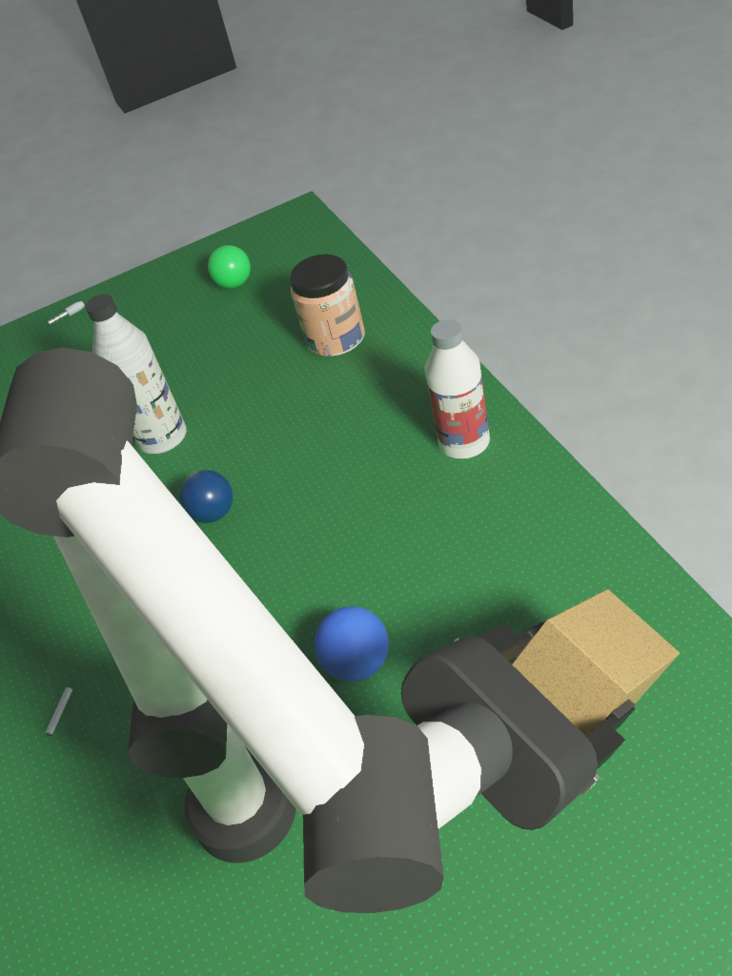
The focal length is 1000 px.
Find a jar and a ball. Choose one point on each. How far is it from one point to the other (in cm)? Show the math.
Jar: at (327, 305), depth: about 117.0 cm
Ball: at (206, 496), depth: about 104.3 cm
Gap in the image plane: about 25.2 cm
Depth gap = 117.0 - 104.3 = 12.7 cm
Total distance = sqrt(gap in the image plane^2 + depth gap^2) = sqrt(25.2^2 + 12.7^2) = 28.2 cm
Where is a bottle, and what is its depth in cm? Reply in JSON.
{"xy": [143, 371], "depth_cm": 109.4}
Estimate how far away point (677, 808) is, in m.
0.784
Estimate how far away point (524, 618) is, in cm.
92.8
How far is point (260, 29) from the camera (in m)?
3.557
